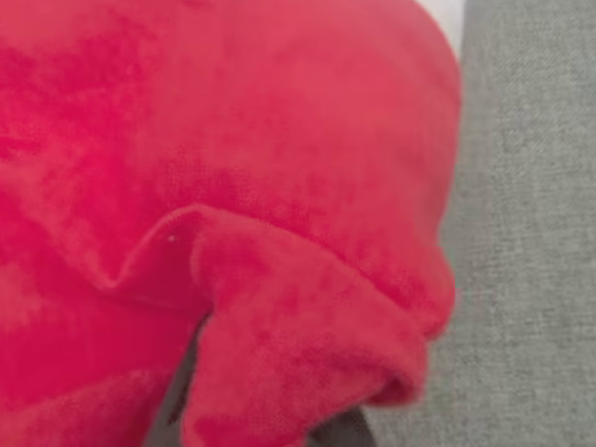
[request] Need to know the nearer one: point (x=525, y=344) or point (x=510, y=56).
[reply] point (x=525, y=344)
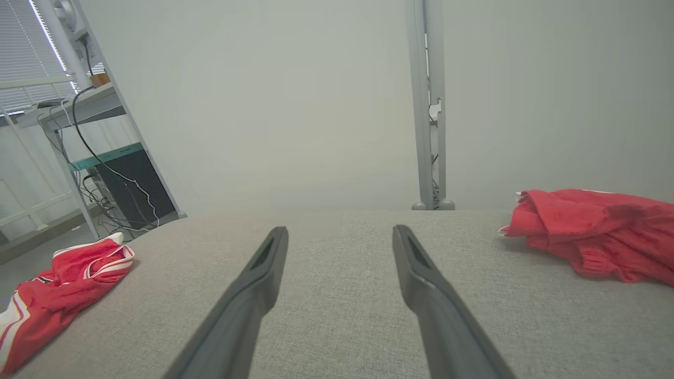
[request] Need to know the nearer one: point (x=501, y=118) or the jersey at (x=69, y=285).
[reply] the jersey at (x=69, y=285)
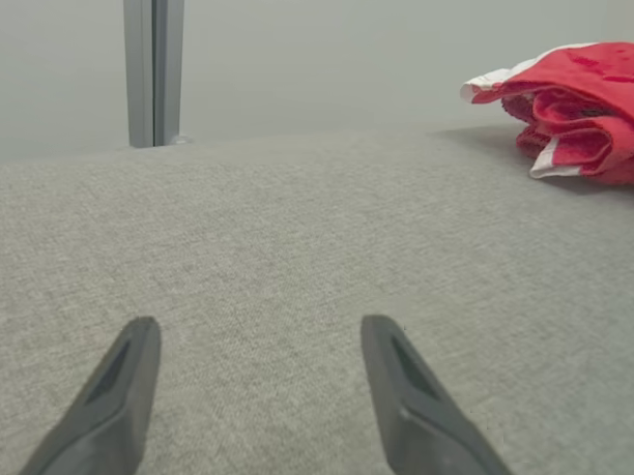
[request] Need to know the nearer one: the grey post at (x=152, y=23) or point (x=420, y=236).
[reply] point (x=420, y=236)
